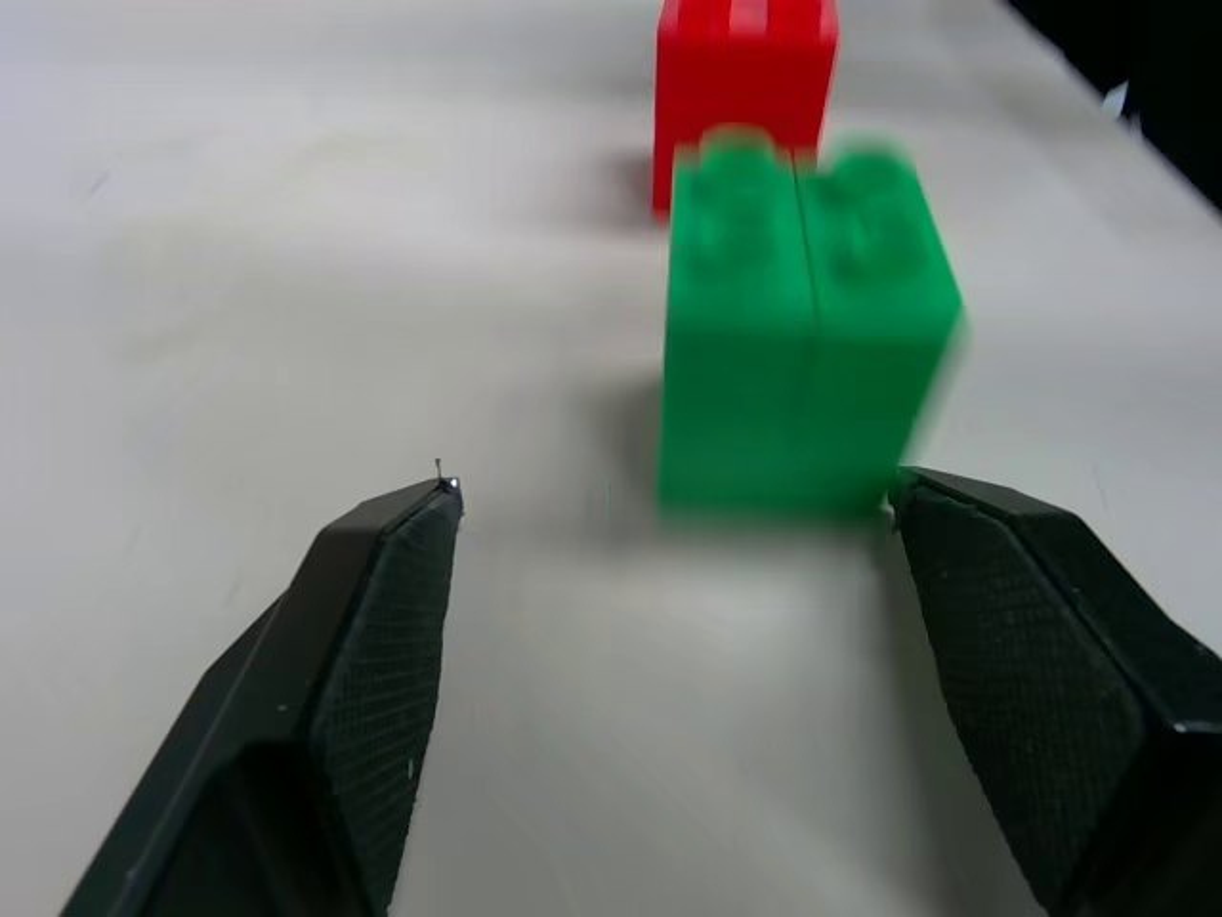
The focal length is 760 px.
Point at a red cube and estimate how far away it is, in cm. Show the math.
Position in the image: (739, 62)
Opposite edges: (655, 107), (823, 107)
Apparent size = 823 - 655 = 168 px
True size ≈ 3.0 cm
Distance = focal length * true size / apparent size = 760 * 3.0 / 168 = 13.6 cm
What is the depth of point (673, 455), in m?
0.095
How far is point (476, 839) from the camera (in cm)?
7.5
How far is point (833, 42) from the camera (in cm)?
12.8
